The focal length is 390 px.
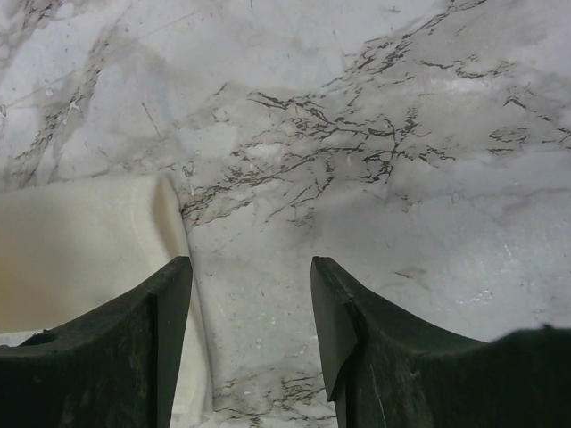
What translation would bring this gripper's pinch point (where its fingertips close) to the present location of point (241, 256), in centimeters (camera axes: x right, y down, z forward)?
(-1.1, 0.4, 6.0)

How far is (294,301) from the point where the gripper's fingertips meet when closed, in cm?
6.5

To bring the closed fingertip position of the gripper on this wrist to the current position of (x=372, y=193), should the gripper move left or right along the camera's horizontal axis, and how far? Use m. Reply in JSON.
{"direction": "right", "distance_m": 0.054}

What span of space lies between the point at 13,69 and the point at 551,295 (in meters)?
0.313

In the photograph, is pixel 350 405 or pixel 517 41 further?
pixel 517 41

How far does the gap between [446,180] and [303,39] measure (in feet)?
0.298

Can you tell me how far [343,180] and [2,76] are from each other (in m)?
0.220

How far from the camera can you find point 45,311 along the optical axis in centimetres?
24.4

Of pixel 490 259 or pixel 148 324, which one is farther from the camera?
pixel 490 259

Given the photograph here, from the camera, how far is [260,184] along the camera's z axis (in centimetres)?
19.8

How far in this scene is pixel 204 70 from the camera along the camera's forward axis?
19.4cm

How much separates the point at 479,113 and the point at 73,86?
213 mm

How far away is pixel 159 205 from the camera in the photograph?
8.24 inches

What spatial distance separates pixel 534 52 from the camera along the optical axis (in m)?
0.155

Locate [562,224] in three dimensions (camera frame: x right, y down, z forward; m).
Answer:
(0.115, 0.004, 0.164)

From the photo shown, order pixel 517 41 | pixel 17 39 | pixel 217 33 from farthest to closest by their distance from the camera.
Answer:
pixel 17 39 > pixel 217 33 > pixel 517 41

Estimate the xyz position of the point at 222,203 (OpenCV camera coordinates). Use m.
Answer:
(-0.034, -0.005, 0.206)

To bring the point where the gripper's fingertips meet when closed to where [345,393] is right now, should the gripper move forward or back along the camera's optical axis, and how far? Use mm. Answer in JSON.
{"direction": "back", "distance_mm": 55}

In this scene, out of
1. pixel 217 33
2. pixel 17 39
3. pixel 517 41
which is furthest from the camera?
pixel 17 39

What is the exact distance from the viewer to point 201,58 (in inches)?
7.62

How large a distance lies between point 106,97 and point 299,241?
13.5 cm

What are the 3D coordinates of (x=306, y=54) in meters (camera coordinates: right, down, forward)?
(0.009, -0.074, 0.179)

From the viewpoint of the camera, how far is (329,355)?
0.115 m

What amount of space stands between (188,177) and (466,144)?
0.447ft

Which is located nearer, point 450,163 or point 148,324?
point 148,324

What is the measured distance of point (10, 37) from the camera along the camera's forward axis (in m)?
0.224

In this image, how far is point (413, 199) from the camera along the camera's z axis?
7.03 inches
